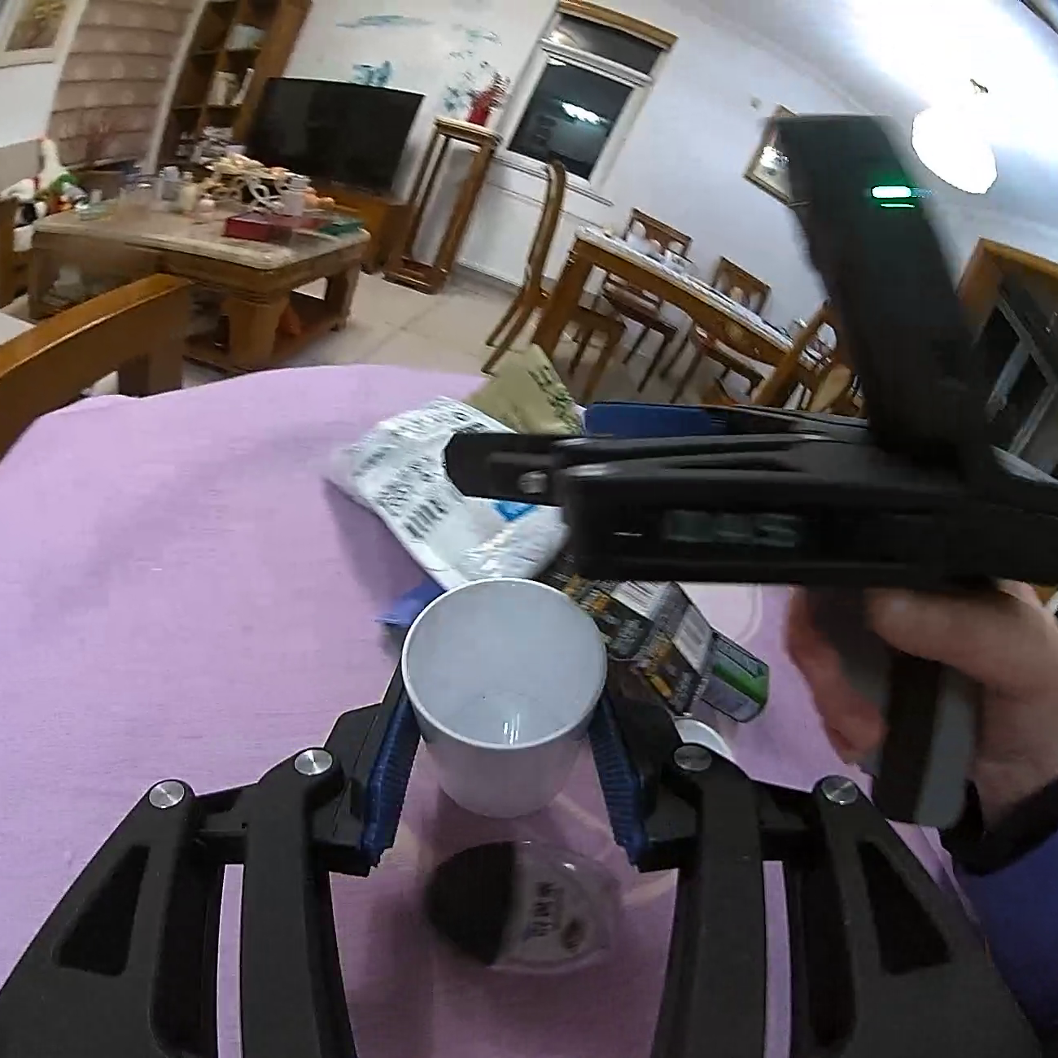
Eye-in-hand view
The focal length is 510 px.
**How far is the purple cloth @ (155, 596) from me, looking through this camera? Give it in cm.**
14.1

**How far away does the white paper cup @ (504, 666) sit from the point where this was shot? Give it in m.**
0.118

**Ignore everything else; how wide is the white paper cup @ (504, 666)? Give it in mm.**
43

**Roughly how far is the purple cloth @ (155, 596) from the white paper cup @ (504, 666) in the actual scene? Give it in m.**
0.120

